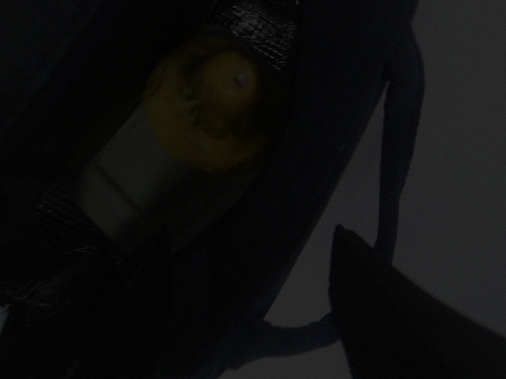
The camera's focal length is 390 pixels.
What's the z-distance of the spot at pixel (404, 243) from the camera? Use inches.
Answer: 12.6
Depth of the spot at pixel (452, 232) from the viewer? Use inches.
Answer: 12.7
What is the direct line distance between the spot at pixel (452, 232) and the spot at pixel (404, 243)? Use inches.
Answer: 1.6
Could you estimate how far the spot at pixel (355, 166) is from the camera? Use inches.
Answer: 12.5
